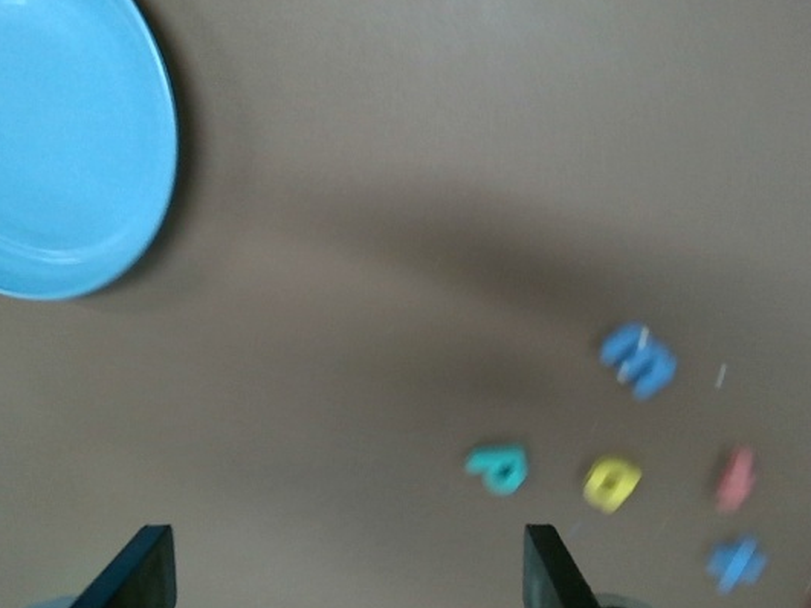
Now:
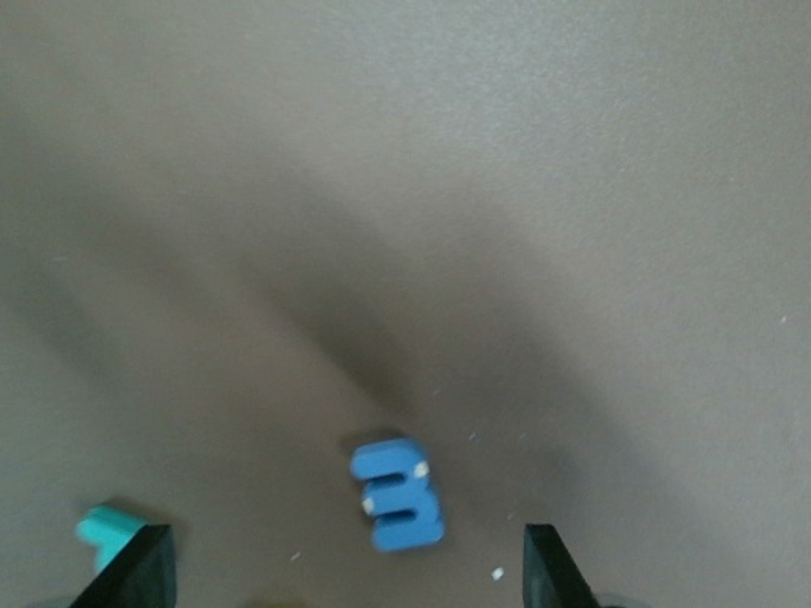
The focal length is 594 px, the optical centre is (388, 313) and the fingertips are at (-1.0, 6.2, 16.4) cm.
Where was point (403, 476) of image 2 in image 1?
[634, 346]
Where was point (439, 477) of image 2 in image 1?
[659, 329]
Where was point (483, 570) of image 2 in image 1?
[713, 377]
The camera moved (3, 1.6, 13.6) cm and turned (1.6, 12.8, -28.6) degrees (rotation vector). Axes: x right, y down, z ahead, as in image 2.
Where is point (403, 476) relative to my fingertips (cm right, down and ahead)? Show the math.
Match in image 1: (634, 346)
Lens distortion: small
With the camera's turn undone = (634, 346) rotated by (-1.6, -12.8, 28.6) degrees = (449, 436)
Disparity in x = 449 - 403 = 46 px
Pixels from centre = 449 - 388 = 61 px
Depth = (focal length · move right - pixels from centre · move ahead) / disparity = (594 · 3 - 61 · 13.6) / 46 = (1782 - 829.6) / 46 = 952.4 / 46 = 20.7 cm
Right of the camera = (x - centre x) · depth / focal length = (403 - 388) · 20.7 / 594 = 0.5 cm
Down from the camera = (y - centre y) · depth / focal length = (476 - 313) · 20.7 / 594 = 5.7 cm
From the fingertips = (right, down, depth) - fingertips = (0.5, 5.7, 20.7) - (-1.0, 6.2, 16.4) = (1.5, -0.5, 4.3) cm
Is that point where the fingertips would close? no
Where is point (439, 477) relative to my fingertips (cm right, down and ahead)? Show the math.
Match in image 1: (659, 329)
Lens distortion: too large to triangulate
Depth by eye ≈ 20.2 cm
Right of the camera = (x - centre x) · depth / focal length = (439 - 388) · 20.2 / 594 = 1.7 cm
Down from the camera = (y - centre y) · depth / focal length = (477 - 313) · 20.2 / 594 = 5.6 cm
From the fingertips = (right, down, depth) - fingertips = (1.7, 5.6, 20.2) - (-1.0, 6.2, 16.4) = (2.7, -0.6, 3.8) cm
Is that point where the fingertips would close? no
